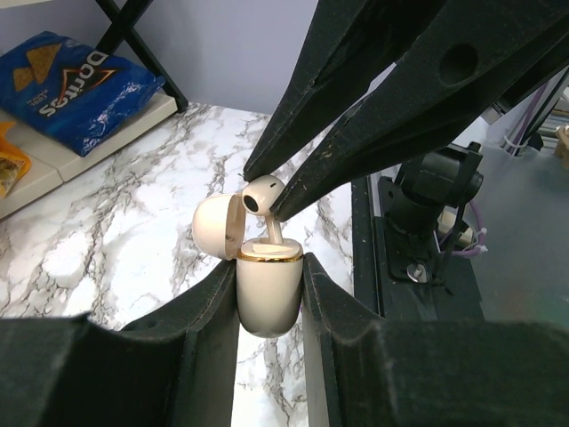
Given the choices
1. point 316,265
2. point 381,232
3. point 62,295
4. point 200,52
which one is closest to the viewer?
point 316,265

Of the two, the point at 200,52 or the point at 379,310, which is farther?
the point at 200,52

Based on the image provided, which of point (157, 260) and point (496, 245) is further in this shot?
point (496, 245)

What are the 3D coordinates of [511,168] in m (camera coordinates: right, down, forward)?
(0.418, -0.091, 0.641)

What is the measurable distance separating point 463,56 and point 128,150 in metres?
0.546

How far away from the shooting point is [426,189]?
0.396 meters

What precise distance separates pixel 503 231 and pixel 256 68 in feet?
1.679

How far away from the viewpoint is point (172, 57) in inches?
26.35

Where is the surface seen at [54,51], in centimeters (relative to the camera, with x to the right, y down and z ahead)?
(-37.5, -26.9, 55.6)

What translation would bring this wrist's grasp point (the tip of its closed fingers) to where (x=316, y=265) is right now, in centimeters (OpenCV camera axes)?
(1.7, -0.2, -2.4)

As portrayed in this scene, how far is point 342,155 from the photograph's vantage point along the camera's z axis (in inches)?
4.26

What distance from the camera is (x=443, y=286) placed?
430 millimetres

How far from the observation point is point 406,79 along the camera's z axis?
0.294 feet

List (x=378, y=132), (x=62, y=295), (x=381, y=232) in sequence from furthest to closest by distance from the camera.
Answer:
(x=381, y=232)
(x=62, y=295)
(x=378, y=132)

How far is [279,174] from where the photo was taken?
0.546m

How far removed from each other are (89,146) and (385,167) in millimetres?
468

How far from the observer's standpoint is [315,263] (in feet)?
0.420

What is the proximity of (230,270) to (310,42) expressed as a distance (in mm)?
77

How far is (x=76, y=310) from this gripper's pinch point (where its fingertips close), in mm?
299

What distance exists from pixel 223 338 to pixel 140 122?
0.530m

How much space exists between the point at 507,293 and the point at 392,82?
444 mm

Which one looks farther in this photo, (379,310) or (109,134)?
(109,134)

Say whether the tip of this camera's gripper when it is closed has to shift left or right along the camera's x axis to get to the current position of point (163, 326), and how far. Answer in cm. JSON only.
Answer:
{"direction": "left", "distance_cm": 2.0}

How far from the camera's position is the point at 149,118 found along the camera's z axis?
56.2 centimetres

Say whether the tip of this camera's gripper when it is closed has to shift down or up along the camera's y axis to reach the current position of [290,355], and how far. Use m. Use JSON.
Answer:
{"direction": "down", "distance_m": 0.119}

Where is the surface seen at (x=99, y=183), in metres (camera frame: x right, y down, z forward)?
(-0.262, -0.047, 0.483)

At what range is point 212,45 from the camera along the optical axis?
64.5 centimetres
